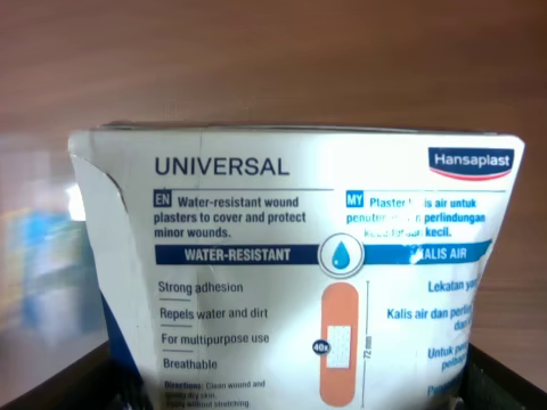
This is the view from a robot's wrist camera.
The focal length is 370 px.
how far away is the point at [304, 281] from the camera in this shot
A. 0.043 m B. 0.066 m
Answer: B
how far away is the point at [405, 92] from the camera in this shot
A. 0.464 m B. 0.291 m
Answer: B
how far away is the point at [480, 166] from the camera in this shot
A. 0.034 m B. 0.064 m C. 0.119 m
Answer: B
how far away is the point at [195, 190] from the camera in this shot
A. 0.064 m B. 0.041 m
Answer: A
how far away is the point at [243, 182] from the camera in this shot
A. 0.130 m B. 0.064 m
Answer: B
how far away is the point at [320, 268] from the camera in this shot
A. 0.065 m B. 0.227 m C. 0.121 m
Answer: A
